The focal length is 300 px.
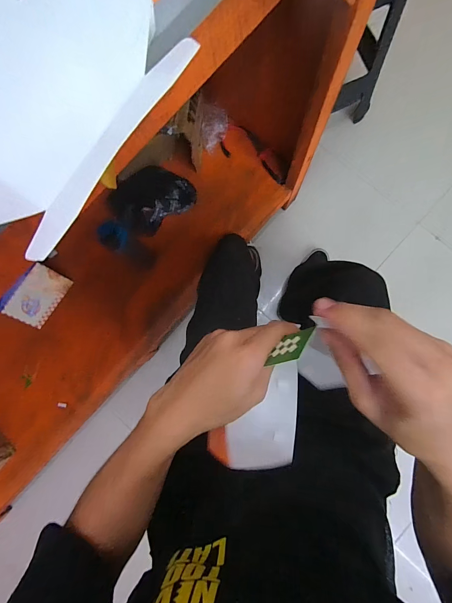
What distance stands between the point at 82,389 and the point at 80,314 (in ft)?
0.756

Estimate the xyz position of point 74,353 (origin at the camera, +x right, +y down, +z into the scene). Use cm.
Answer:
(-47.4, 16.1, 93.3)

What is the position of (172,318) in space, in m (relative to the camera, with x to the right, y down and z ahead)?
(-0.165, 0.051, 0.910)

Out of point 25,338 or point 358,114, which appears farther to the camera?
point 358,114

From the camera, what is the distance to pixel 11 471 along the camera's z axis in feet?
2.925

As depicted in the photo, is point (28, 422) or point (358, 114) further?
point (358, 114)

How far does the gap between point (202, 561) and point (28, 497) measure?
1.170 metres

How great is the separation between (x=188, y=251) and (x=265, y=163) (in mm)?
366

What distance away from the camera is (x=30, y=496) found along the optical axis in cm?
108.2

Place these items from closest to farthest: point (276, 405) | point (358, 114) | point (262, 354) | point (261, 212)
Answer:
1. point (262, 354)
2. point (276, 405)
3. point (261, 212)
4. point (358, 114)

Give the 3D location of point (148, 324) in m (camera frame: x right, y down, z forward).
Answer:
(-0.236, 0.067, 0.899)

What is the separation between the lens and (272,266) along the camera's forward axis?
120.2 cm

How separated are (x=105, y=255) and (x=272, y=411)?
75.6 centimetres

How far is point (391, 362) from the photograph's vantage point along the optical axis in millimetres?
173

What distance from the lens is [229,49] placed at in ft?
0.845

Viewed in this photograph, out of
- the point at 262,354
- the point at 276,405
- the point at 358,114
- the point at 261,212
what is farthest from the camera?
the point at 358,114

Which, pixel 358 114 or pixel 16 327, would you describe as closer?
pixel 16 327

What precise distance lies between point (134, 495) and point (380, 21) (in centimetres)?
113.6

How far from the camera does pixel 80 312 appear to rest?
0.934m

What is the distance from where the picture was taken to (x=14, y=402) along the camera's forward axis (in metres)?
0.942

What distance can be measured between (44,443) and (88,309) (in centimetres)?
41.8

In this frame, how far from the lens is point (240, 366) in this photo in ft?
0.781

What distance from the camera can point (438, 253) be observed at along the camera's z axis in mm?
1111
